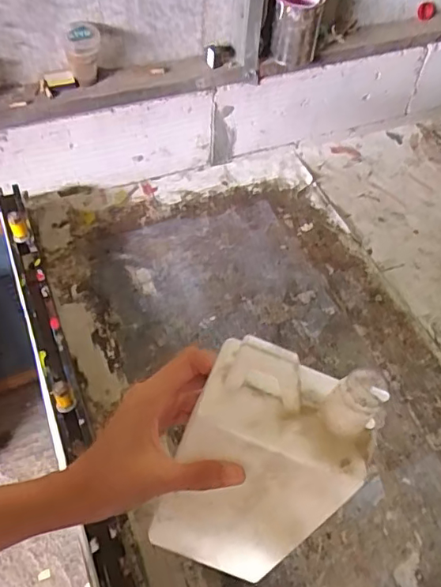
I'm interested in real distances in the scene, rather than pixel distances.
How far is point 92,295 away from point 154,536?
28.5cm

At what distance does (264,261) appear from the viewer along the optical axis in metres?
0.629

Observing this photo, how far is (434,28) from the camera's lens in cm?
137.9

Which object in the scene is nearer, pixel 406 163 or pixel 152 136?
pixel 406 163

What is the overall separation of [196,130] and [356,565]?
1.031 meters

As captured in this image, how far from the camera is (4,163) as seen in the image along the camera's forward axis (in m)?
1.088

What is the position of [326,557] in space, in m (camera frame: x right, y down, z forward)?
(0.089, 0.222, 0.432)

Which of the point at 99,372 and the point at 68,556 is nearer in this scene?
the point at 99,372

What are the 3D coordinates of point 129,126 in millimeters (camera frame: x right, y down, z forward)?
(-196, -359, 1166)

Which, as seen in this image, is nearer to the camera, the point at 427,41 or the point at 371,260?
the point at 371,260

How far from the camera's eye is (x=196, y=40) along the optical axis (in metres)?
1.169

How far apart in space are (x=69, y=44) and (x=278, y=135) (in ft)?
1.825

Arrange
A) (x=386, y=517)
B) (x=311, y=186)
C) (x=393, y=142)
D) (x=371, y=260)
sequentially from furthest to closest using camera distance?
1. (x=393, y=142)
2. (x=311, y=186)
3. (x=371, y=260)
4. (x=386, y=517)

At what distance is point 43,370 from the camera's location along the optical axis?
492 millimetres

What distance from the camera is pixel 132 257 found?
0.620 meters

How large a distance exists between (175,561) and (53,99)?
0.916 m

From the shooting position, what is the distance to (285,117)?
4.360 ft

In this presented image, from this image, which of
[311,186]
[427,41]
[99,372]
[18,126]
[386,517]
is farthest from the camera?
[427,41]

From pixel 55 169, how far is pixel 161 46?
34.4 cm

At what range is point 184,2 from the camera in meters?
1.100

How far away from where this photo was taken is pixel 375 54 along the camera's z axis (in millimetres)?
1332

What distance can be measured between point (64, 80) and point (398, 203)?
27.90 inches

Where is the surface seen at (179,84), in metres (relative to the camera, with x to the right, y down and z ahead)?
(-0.085, -0.440, 1.137)
